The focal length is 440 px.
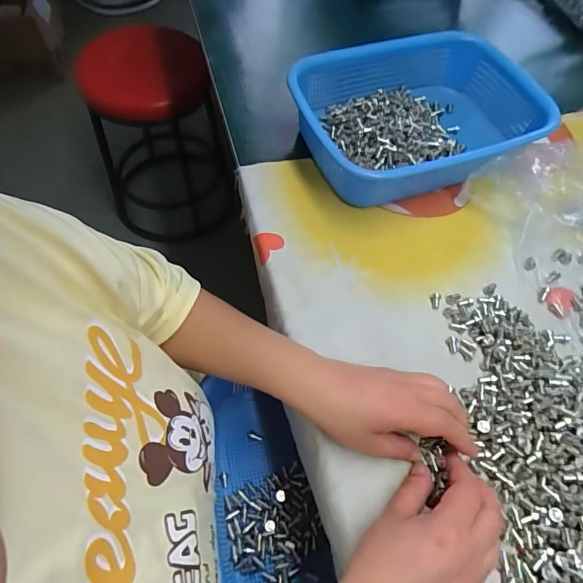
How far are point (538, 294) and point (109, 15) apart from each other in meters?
2.59

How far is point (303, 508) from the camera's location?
464 mm

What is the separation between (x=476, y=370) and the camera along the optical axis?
410 mm

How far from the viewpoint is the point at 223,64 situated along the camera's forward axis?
0.63 m

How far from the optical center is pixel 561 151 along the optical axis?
1.614ft

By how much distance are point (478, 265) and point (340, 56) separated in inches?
12.19

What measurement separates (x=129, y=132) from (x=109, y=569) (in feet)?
4.77

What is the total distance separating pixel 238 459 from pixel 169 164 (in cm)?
128.8

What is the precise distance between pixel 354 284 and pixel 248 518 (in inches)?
10.56

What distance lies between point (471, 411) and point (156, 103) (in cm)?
97.1

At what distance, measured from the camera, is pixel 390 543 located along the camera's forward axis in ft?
0.97

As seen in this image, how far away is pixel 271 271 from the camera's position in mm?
457

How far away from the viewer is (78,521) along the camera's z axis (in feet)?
0.76

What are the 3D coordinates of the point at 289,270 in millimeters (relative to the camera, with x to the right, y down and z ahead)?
(-2, -22, 456)

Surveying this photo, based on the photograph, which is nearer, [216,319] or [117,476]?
[117,476]

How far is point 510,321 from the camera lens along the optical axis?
1.413 feet

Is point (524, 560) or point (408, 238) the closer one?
point (524, 560)

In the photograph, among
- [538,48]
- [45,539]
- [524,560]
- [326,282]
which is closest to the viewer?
[45,539]

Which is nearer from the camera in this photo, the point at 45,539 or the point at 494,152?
the point at 45,539

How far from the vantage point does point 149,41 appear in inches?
47.45

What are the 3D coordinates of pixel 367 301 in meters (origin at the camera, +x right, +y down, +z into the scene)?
(0.078, 0.010, 0.445)

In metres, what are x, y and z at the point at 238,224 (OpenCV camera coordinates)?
(-0.167, -0.211, 1.378)

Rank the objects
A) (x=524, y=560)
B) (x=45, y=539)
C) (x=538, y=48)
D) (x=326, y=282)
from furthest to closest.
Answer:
(x=538, y=48)
(x=326, y=282)
(x=524, y=560)
(x=45, y=539)
